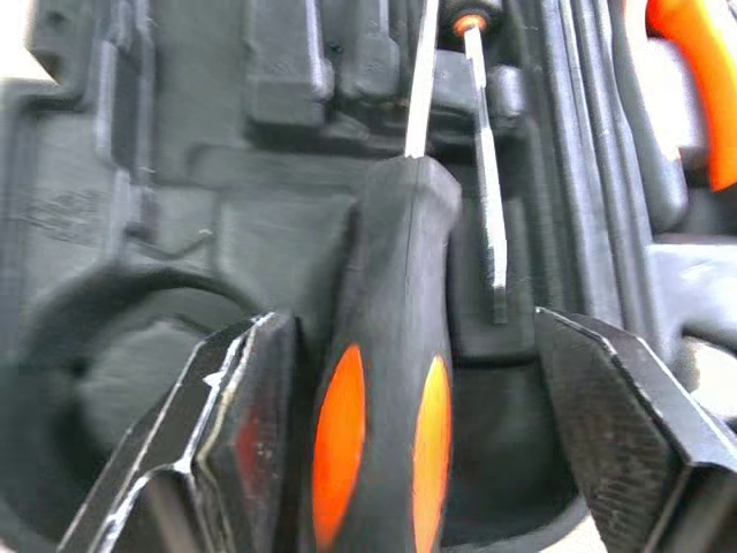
Input: the point at (576, 383) vs the point at (126, 118), which is further away
Reply in plain English.
Output: My answer is the point at (126, 118).
Input: Give me the range from the camera to the orange-and-black screwdriver at (386, 381). I need it in cm. Reply in plain English.
Output: Approximately 7.1 cm.
Input: How much distance separates the camera from the point at (154, 224)? I need it in cm. Reply in plain English.
Output: I'd say 10.8 cm.
